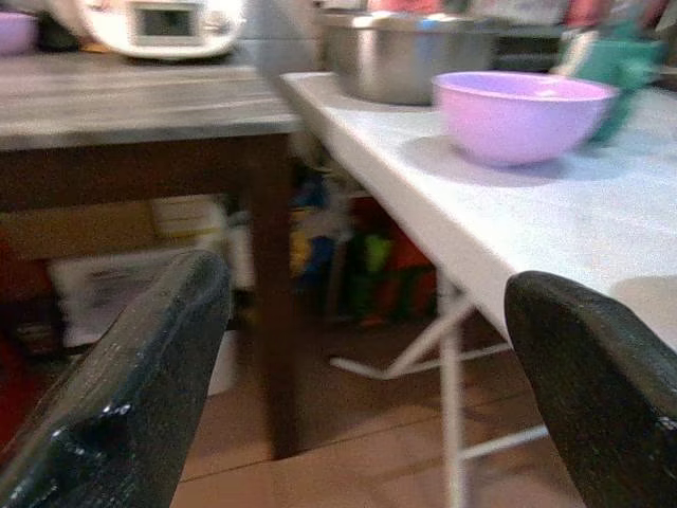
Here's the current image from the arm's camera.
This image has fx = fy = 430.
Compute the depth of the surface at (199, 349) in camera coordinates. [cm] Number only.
7.9
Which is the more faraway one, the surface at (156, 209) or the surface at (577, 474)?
surface at (156, 209)
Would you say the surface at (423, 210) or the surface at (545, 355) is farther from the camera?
surface at (423, 210)
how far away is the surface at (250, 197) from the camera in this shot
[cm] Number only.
52.6
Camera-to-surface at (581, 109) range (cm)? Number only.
30.8
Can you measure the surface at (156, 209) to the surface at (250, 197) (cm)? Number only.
53.1
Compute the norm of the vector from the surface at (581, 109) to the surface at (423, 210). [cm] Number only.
13.2
